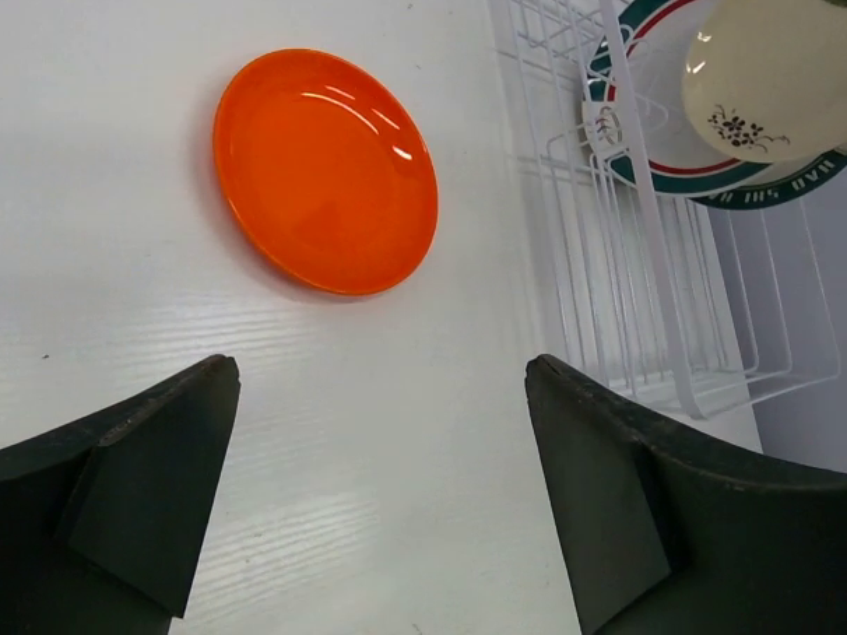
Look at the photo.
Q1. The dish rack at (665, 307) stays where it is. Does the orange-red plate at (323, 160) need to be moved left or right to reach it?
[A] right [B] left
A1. [A] right

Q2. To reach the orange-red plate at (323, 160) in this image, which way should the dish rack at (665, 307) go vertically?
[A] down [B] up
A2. [B] up

